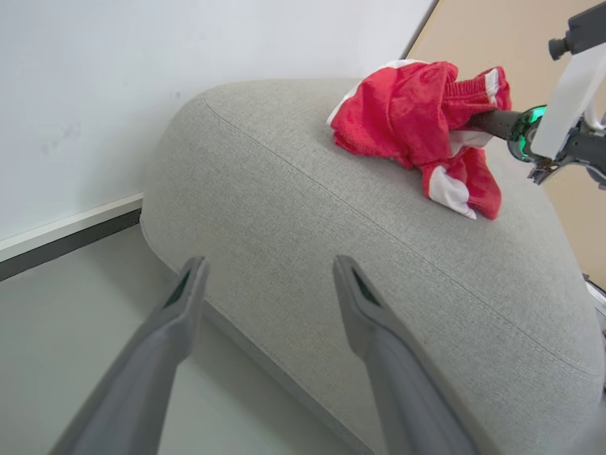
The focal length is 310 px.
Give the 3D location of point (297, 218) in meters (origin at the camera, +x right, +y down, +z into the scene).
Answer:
(-0.007, -0.009, 0.306)

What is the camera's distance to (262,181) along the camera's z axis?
1.031ft

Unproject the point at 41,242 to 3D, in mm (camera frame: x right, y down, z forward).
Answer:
(-384, 22, 400)

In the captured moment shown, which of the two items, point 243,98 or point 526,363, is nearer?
point 526,363

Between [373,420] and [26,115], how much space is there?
1.670 feet

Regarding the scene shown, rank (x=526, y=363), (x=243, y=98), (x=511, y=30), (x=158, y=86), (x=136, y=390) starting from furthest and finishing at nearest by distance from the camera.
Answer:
(x=511, y=30) → (x=158, y=86) → (x=243, y=98) → (x=526, y=363) → (x=136, y=390)

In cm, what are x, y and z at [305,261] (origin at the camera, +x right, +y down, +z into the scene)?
(0.2, 3.4, 30.7)

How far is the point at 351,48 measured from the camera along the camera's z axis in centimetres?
96.5

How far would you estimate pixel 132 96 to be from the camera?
409 millimetres

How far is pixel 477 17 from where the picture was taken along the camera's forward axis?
1227 millimetres

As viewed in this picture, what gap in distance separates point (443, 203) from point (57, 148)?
459 millimetres

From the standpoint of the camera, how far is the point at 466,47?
127.8 cm

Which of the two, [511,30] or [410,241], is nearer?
[410,241]

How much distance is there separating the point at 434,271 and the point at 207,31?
1.513ft

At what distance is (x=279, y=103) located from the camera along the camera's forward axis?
363mm

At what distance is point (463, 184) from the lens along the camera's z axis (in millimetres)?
317

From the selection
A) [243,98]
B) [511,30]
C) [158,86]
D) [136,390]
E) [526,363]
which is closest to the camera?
[136,390]

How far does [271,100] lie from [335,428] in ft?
1.372

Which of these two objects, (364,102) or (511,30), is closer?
(364,102)

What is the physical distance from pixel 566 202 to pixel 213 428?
4.660 feet

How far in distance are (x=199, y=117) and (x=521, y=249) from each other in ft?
1.200

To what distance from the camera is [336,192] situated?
308mm

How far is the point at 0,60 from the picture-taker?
0.837ft
